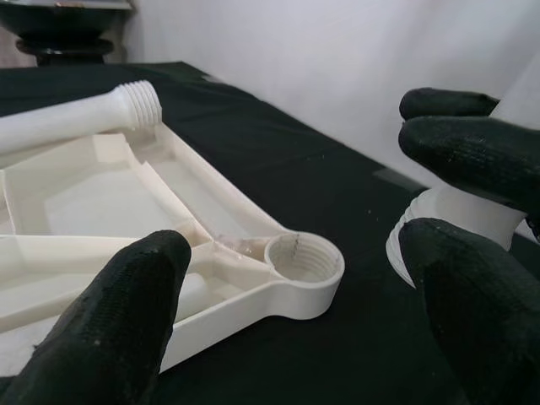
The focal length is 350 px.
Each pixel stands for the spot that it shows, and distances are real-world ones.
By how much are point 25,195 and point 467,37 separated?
0.457 m

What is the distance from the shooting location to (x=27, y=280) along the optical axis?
21.8cm

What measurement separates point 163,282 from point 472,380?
0.226 feet

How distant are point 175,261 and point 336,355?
0.515ft

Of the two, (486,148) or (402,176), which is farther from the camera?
(402,176)

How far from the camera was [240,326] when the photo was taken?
0.689ft

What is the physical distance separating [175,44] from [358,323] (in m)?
0.819

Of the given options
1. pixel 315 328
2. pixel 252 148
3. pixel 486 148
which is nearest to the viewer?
pixel 486 148

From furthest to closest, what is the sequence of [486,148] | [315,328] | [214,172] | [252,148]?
[252,148]
[214,172]
[315,328]
[486,148]

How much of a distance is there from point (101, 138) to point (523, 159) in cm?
36.7

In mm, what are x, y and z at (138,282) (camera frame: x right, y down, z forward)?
(-29, 17, 74)

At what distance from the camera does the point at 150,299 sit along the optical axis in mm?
75

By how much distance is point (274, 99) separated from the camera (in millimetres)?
630

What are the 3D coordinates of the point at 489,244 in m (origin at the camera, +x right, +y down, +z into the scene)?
(0.049, 0.009, 0.077)

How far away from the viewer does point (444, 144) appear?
11.0cm

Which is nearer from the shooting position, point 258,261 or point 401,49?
point 258,261

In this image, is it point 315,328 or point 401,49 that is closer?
point 315,328

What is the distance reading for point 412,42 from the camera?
1.333ft

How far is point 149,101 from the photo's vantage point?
390 millimetres

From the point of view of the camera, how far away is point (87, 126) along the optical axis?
35.3cm

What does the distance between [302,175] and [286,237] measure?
0.186 m

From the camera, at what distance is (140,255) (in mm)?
80

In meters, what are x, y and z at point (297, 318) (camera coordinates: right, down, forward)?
(0.016, 0.076, 0.226)
